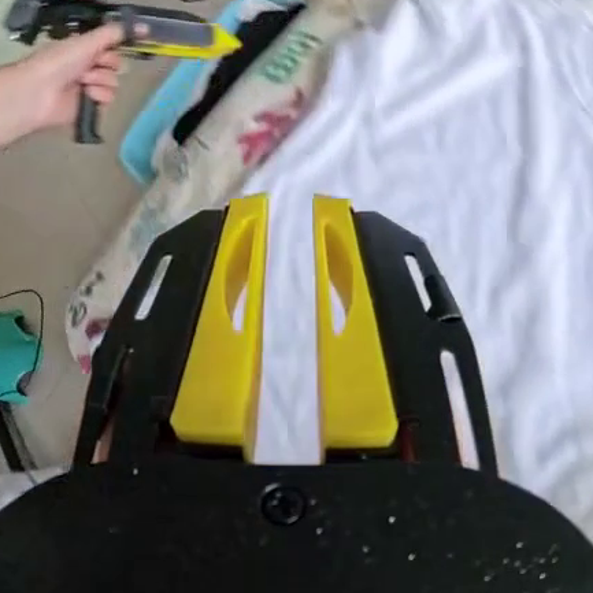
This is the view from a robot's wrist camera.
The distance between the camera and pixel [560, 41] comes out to 25.5cm.
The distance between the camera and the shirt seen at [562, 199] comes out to 24.4cm.
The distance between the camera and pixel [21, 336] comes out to 114.0cm.
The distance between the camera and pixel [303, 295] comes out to 31.7cm.
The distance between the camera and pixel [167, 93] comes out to 69.2cm.
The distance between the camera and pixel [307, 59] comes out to 36.5cm.
